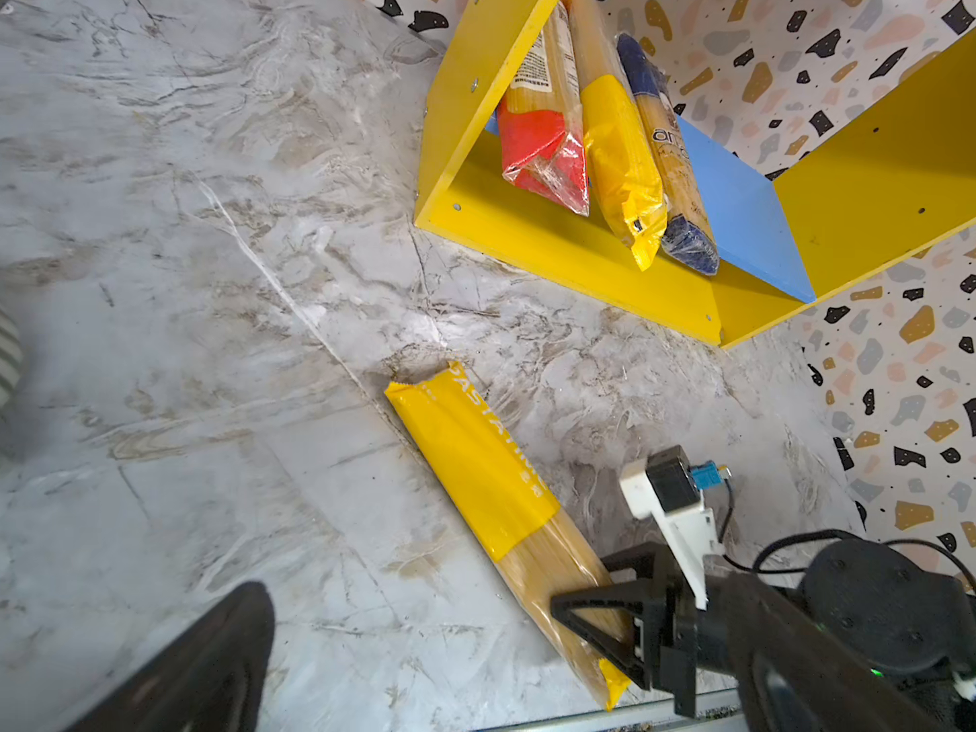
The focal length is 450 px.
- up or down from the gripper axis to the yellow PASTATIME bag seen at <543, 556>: down
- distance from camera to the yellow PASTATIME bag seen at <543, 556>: 349 mm
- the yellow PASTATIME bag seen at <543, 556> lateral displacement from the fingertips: right by 34 mm
